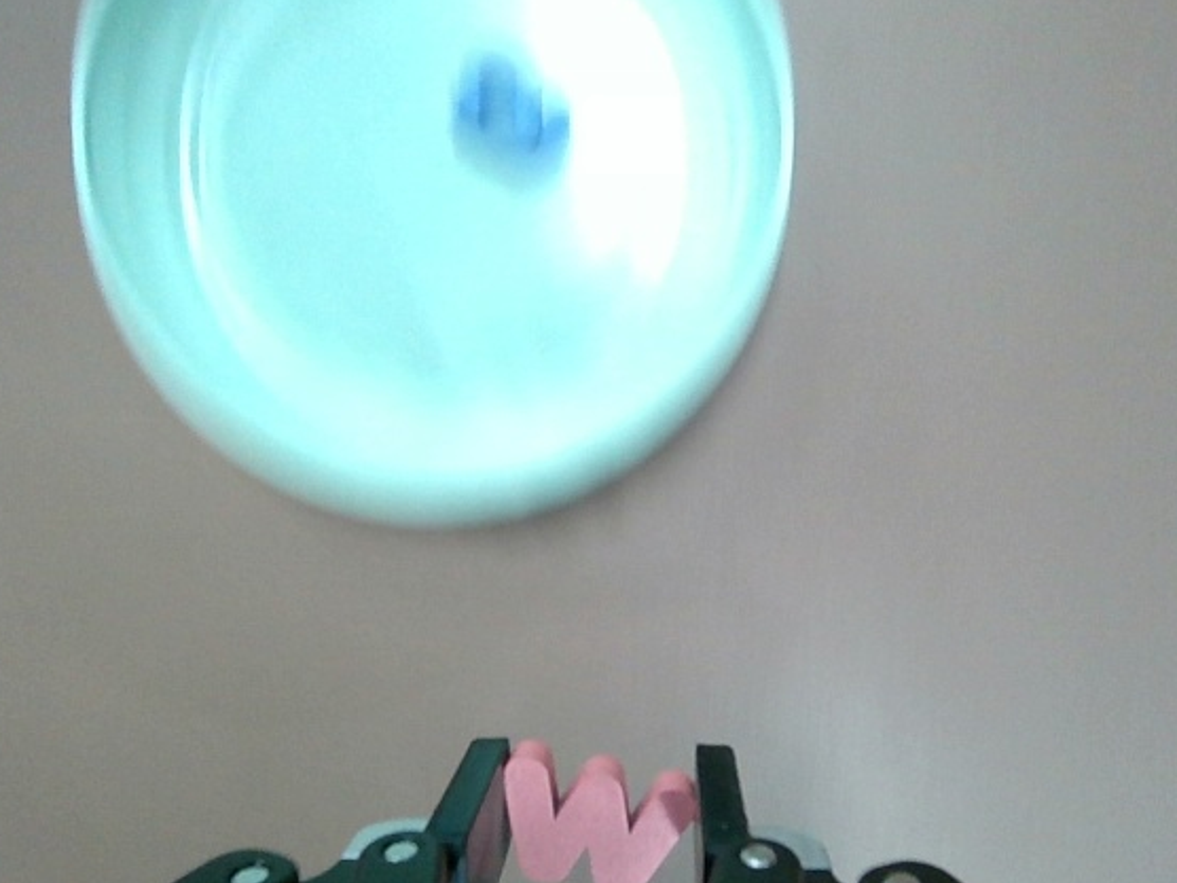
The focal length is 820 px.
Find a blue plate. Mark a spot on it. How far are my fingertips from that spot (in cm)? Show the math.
Where the fingertips would meet: at (600, 815), depth ≈ 16.4 cm
Blue plate: at (437, 246), depth ≈ 24.8 cm
Forward = object depth - fingertip depth = 24.8 - 16.4 = 8.4 cm
Right of the fingertips ≈ -5.5 cm
Down from the fingertips ≈ -14.0 cm
Distance = sqrt(forward^2 + right^2 + down^2) = sqrt(8.4^2 + (-5.5)^2 + (-14.0)^2) = 17.2 cm
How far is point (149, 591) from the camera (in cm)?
26.4
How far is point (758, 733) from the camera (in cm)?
26.7
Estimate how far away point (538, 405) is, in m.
0.249
